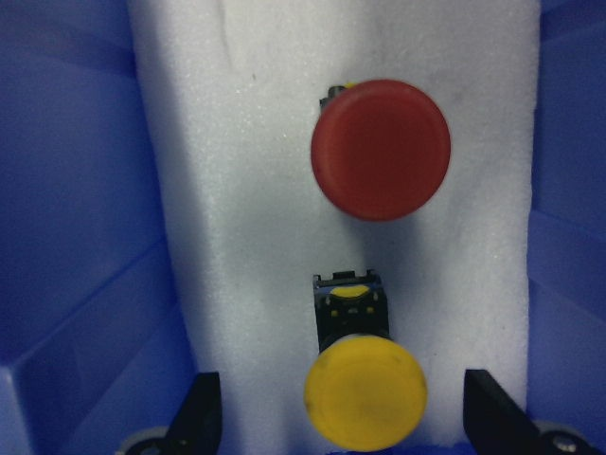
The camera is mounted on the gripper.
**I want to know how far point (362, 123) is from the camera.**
About 0.115 m.

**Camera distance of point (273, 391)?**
Estimated at 0.218 m.

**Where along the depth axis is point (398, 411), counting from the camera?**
Close to 0.134 m.

